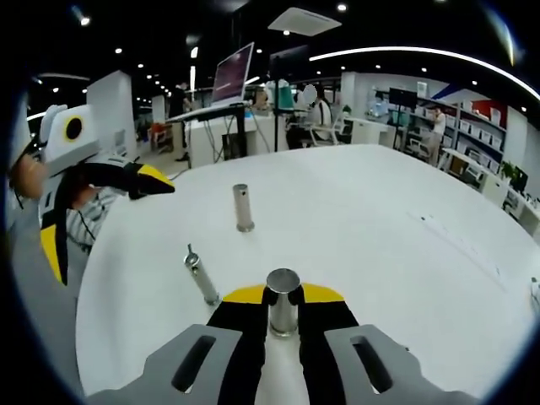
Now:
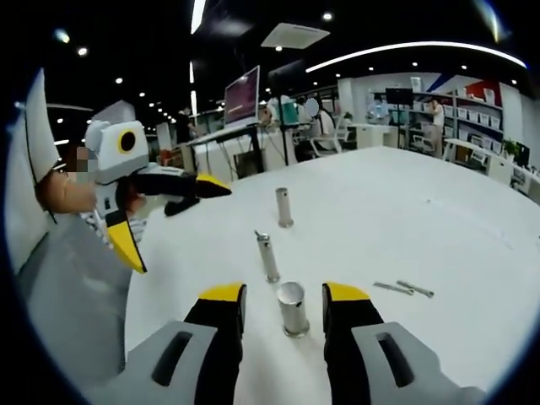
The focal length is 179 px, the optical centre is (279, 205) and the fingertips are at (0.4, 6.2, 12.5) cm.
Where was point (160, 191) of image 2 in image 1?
[106, 183]
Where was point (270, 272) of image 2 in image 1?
[207, 293]
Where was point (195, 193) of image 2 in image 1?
[138, 188]
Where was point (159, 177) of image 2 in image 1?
[105, 167]
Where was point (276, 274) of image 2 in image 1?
[214, 296]
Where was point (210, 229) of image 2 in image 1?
[165, 223]
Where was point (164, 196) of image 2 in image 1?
[112, 188]
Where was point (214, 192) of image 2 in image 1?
[158, 189]
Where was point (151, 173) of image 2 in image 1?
[98, 162]
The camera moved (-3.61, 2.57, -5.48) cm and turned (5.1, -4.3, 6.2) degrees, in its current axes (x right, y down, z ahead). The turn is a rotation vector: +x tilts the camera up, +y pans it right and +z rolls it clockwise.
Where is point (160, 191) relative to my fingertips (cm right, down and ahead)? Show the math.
Same point in image 1: (106, 183)
Lens distortion: too large to triangulate
Estimated depth ≈ 19.0 cm
Right of the camera ≈ -15.1 cm
Down from the camera ≈ -1.8 cm
Offset = (right, down, depth) − fingertips = (-15.1, -1.8, 19.0) − (0.4, 6.2, 12.5) = (-15.5, -8.0, 6.5) cm
Between the fingers? no
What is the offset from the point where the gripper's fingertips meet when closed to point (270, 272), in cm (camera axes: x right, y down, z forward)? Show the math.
Same point in image 1: (207, 293)
Lens distortion: too large to triangulate
Estimated depth ≈ 19.3 cm
Right of the camera ≈ -1.0 cm
Down from the camera ≈ 7.6 cm
Offset = (right, down, depth) − fingertips = (-1.0, 7.6, 19.3) − (0.4, 6.2, 12.5) = (-1.4, 1.4, 6.8) cm
Between the fingers? no
